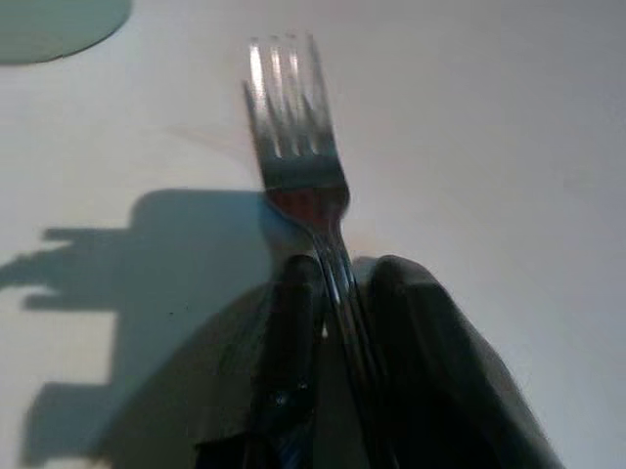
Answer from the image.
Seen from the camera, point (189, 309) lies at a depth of 4.2 inches.
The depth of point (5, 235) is 4.5 inches.
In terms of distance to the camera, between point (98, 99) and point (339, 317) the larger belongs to point (98, 99).
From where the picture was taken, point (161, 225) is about 4.7 inches away.
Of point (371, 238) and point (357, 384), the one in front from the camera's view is point (357, 384).
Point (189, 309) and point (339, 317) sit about 1.6 inches from each other.
